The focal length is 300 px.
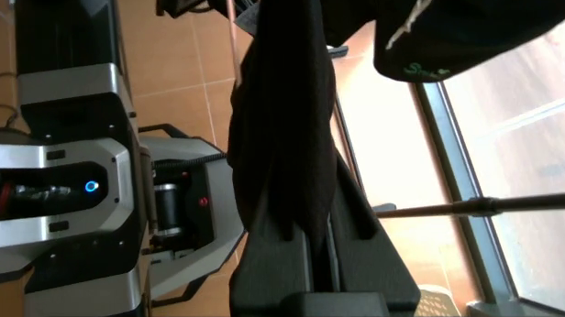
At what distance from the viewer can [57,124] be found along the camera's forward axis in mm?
449

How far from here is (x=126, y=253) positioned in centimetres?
41.7

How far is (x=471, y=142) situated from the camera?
3.953 feet

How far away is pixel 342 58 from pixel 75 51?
1.108 m

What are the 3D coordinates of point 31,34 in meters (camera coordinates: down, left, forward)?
(-0.193, 0.390, 0.451)

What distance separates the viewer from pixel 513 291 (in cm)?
117.0

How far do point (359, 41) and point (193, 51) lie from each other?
76.5cm

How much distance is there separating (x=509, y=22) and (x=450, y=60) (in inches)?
4.66

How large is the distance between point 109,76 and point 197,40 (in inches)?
39.05

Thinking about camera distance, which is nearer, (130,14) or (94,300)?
(94,300)

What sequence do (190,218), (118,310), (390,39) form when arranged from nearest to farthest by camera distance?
(118,310) → (390,39) → (190,218)

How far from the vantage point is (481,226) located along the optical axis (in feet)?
3.982

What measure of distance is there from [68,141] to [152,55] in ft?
3.308

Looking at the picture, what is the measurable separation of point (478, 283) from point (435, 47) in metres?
1.129

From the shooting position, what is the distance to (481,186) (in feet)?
3.821

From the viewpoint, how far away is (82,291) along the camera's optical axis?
385mm

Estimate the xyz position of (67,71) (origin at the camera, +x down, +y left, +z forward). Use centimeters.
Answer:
(-13.2, 32.9, 44.4)

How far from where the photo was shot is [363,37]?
1379mm

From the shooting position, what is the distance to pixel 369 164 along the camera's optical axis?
125.4 centimetres

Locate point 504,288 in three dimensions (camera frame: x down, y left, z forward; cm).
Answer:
(52.1, -89.1, 117.2)

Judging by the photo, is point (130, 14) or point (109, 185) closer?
point (109, 185)

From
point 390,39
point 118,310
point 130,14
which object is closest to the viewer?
point 118,310

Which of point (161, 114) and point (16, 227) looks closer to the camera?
point (16, 227)
